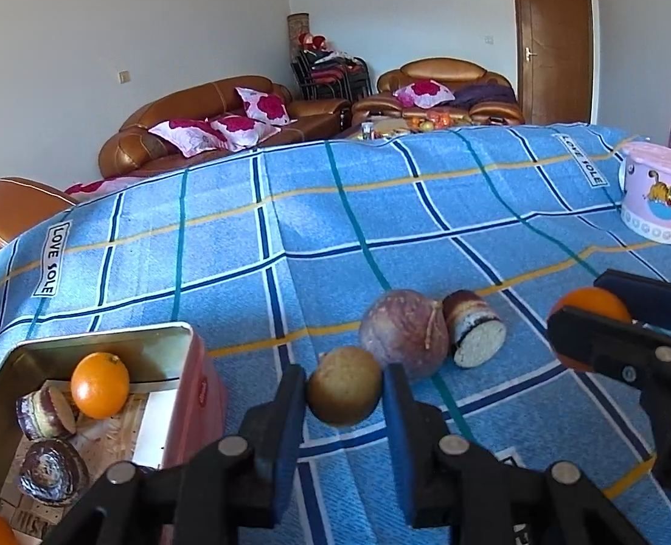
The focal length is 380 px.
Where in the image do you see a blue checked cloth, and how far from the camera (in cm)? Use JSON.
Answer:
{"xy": [415, 206], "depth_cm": 33.7}

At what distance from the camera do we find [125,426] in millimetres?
174

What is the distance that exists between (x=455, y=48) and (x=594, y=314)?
4.23 meters

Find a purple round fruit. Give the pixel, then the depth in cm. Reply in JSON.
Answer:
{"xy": [404, 334], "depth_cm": 16.5}

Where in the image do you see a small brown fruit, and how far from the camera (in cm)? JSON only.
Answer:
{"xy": [345, 393], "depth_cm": 10.9}

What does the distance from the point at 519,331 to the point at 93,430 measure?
0.26 meters

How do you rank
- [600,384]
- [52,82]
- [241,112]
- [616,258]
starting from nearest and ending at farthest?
[600,384], [616,258], [52,82], [241,112]

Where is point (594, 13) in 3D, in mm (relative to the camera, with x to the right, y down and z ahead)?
(2746, -2815, 2506)

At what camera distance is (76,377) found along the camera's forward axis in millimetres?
160

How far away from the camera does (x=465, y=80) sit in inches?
123.35

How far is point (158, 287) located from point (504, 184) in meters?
0.34

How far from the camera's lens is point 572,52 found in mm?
2904

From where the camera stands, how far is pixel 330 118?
9.857ft

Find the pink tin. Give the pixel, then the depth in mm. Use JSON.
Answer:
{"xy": [196, 401], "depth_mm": 146}

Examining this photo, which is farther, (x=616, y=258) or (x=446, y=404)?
(x=616, y=258)

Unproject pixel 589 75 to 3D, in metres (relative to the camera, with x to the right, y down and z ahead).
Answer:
(2.768, -2.192, 2.959)

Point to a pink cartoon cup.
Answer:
(662, 197)

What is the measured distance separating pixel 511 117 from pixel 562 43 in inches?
57.90

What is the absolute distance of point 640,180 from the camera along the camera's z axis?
10.54 inches

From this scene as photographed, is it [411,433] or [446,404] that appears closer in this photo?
[411,433]

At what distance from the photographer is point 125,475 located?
63 millimetres

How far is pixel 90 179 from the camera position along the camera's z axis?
2.01 meters
